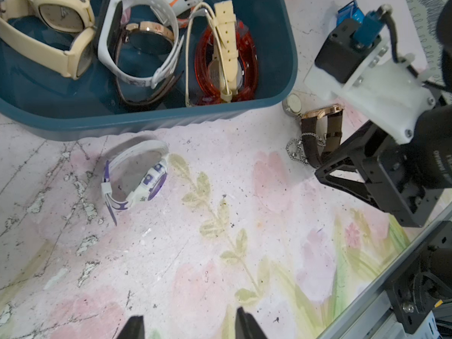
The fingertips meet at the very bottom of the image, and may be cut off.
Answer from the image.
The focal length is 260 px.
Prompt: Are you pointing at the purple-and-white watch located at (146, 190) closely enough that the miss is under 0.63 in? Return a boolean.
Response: False

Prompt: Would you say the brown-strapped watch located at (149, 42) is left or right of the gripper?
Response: Left

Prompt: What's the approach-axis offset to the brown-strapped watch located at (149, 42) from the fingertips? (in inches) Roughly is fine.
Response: Around 8 in

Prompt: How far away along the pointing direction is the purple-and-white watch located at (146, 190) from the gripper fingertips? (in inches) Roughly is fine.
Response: Around 4 in

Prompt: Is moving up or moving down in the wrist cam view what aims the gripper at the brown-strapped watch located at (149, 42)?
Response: Up

